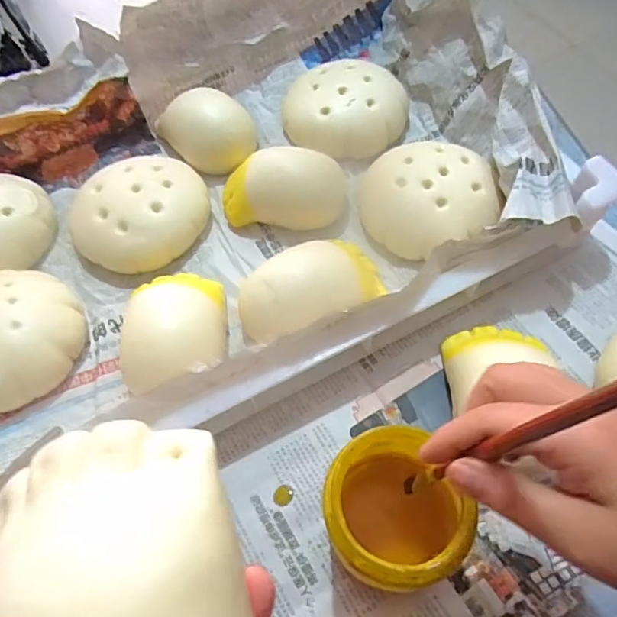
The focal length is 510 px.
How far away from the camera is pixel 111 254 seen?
45.4cm

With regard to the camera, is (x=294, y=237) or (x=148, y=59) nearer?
(x=294, y=237)

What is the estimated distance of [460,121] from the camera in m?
0.506

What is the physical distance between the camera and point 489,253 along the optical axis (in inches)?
15.80

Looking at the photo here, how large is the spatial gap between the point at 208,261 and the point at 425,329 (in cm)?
20.3

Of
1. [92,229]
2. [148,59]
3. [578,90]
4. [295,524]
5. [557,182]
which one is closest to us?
[295,524]

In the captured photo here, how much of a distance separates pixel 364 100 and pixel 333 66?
72mm

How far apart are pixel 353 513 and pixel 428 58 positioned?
45.6 cm

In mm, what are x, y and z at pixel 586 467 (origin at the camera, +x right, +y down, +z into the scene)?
(107, 61, 195)

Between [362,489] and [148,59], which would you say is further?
[148,59]

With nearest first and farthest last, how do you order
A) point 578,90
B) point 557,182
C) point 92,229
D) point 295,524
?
point 295,524, point 557,182, point 92,229, point 578,90

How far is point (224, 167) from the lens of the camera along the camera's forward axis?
503 mm

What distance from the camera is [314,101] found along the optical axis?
508mm

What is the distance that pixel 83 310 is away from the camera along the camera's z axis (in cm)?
44.2

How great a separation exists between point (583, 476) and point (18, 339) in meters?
0.379

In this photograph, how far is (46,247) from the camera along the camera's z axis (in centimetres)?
47.7

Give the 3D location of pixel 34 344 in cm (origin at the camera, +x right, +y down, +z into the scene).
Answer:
(-21.1, 2.8, 39.1)

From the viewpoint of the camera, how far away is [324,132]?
1.666 ft

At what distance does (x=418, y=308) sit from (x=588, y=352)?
0.146 metres

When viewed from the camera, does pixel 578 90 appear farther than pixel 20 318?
Yes

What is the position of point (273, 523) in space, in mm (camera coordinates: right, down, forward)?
(-24, 151, 357)

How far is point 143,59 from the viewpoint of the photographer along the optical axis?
1.722 ft

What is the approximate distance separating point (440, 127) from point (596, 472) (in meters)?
0.417
